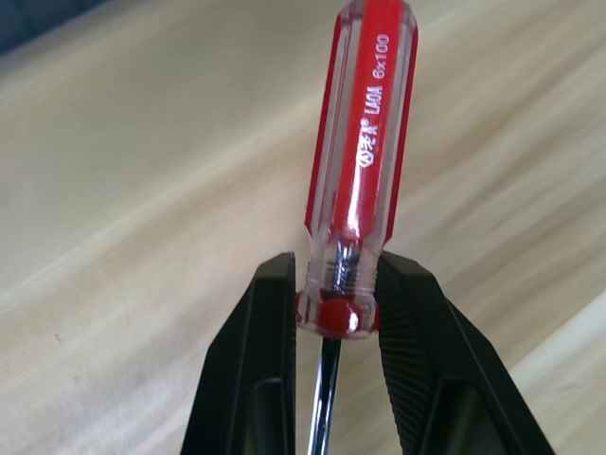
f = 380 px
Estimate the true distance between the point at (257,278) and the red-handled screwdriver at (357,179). approx. 0.033 metres
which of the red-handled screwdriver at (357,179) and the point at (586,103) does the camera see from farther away the point at (586,103)
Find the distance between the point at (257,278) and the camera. approx. 0.082 metres
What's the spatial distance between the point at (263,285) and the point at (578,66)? approx. 0.202 metres
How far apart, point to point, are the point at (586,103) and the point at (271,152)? approx. 0.155 metres
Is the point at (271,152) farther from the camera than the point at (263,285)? yep
